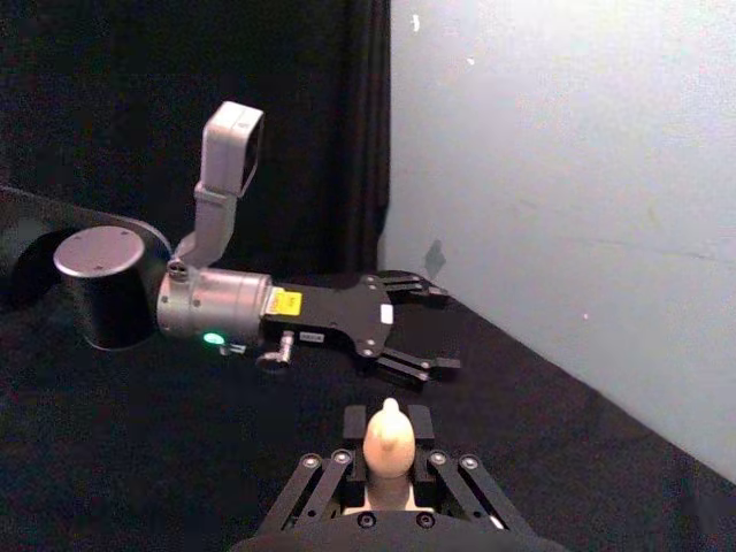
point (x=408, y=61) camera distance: 33in
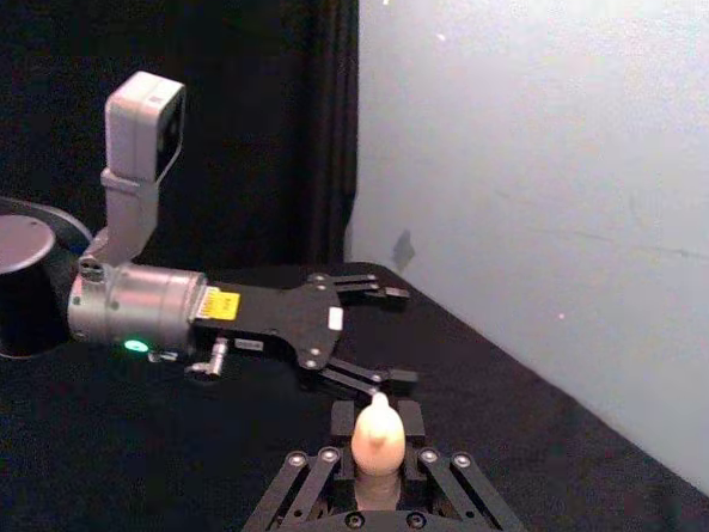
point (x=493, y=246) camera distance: 23in
